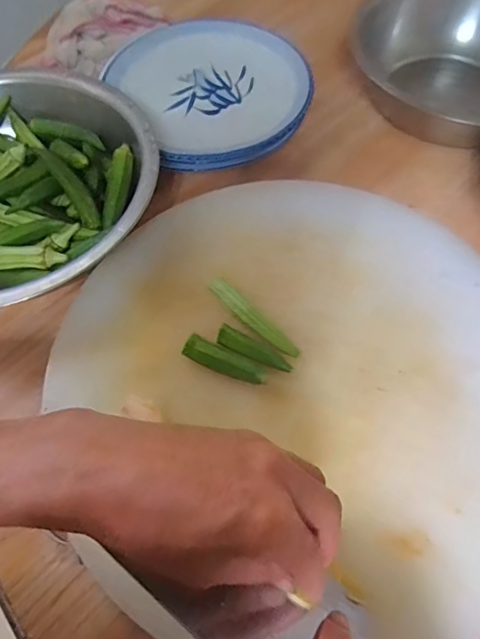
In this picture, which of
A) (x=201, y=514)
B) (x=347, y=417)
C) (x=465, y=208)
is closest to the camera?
(x=201, y=514)

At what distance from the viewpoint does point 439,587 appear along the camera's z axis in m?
0.31

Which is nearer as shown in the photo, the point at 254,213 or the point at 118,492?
the point at 118,492

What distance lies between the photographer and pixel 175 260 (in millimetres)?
414

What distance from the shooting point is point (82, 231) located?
456 millimetres

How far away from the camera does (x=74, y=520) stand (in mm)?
205

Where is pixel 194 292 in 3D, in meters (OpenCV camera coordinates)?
(-0.040, -0.024, 0.409)

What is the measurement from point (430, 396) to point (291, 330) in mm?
128

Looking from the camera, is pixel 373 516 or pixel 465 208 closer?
pixel 373 516

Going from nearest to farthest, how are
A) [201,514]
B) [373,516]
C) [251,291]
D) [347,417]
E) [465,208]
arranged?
[201,514] < [373,516] < [347,417] < [251,291] < [465,208]

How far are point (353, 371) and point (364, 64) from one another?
0.41 m

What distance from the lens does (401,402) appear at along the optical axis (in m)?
0.38

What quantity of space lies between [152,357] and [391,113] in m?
0.43

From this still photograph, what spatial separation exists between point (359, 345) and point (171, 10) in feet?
1.85

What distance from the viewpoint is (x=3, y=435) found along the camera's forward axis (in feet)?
0.74

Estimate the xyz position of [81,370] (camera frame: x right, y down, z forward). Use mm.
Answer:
(-130, 41, 376)

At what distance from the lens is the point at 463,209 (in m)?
0.50

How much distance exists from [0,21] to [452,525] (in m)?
1.02

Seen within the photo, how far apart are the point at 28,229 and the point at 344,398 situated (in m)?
0.33

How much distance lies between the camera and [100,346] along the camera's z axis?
0.38 metres

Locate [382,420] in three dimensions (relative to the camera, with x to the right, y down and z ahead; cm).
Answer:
(11.5, 8.2, 37.2)

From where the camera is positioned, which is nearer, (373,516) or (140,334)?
(373,516)

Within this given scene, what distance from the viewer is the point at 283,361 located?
15.22 inches
